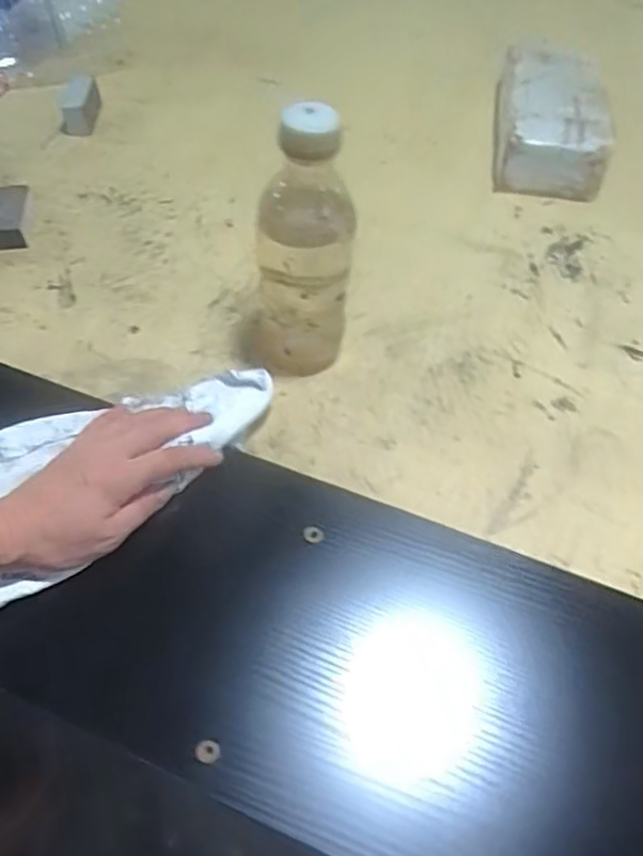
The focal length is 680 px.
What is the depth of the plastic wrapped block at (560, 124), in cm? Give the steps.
Edge pixels: (550, 48), (550, 197)
Real size: about 16.4 cm
Apparent size = 197 - 48 = 149 px
Depth = focal length * real size / apparent size = 680 * 16.4 / 149 = 74.8 cm
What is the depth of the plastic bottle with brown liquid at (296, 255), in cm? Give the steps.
Edge pixels: (312, 102), (298, 376)
Real size: about 20.6 cm
Apparent size = sqrt((312 - 298)^2 + (376 - 102)^2) = 274 px
Depth = focal length * real size / apparent size = 680 * 20.6 / 274 = 51.1 cm
